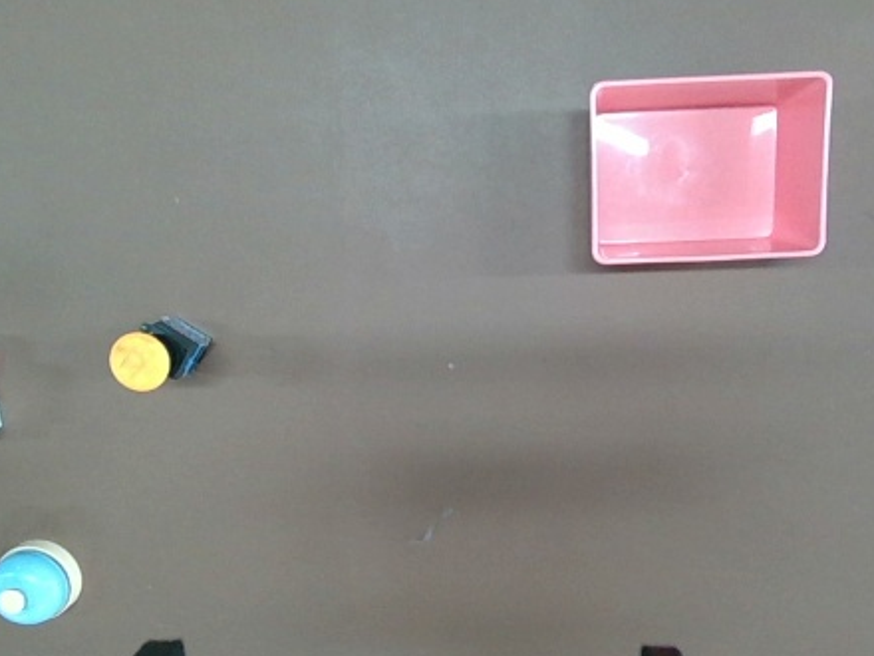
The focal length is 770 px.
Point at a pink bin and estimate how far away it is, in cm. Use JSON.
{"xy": [708, 164], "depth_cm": 53.1}
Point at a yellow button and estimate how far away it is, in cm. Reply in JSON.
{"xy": [138, 356], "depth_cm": 48.8}
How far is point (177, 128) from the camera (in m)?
0.539
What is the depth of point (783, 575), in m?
0.594
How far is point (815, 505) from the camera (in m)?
0.581
